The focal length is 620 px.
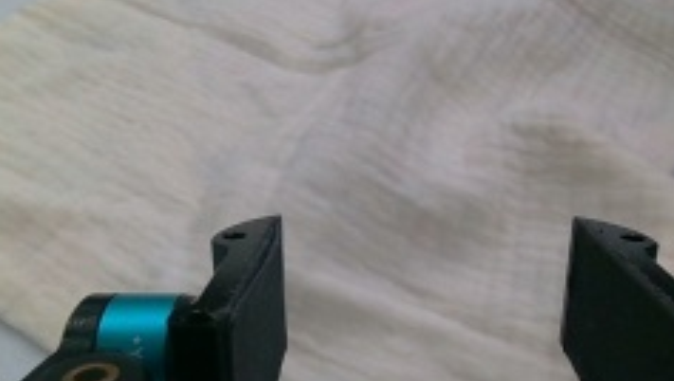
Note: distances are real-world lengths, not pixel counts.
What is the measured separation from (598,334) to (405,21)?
0.209 m

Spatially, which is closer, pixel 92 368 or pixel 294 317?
pixel 92 368

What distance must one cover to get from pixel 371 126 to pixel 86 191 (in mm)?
100

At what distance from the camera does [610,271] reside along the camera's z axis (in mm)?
89

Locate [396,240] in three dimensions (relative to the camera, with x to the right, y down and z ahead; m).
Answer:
(0.019, 0.016, 0.195)

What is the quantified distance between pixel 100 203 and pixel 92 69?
69 mm

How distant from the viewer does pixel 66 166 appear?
0.210 m

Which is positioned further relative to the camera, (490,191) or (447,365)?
(490,191)

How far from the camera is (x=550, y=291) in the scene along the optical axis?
184mm

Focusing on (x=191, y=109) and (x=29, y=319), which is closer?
(x=29, y=319)

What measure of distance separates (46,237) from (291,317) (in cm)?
7.9

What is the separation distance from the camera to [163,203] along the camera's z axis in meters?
0.201

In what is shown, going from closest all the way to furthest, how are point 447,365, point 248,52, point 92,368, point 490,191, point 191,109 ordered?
point 92,368
point 447,365
point 490,191
point 191,109
point 248,52

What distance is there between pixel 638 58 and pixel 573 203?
99 mm

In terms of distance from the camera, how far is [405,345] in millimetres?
170

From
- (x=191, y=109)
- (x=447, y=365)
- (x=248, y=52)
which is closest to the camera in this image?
(x=447, y=365)

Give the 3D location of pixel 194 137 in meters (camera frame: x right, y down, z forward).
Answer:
(-0.050, -0.018, 0.222)

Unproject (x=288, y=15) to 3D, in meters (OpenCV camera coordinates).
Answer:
(-0.021, -0.075, 0.275)

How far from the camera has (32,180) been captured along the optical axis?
0.672ft

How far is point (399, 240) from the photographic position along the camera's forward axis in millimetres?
195

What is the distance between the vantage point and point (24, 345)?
0.166 m

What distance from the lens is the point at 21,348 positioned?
0.166 meters

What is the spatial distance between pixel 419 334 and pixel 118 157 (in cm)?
11.8
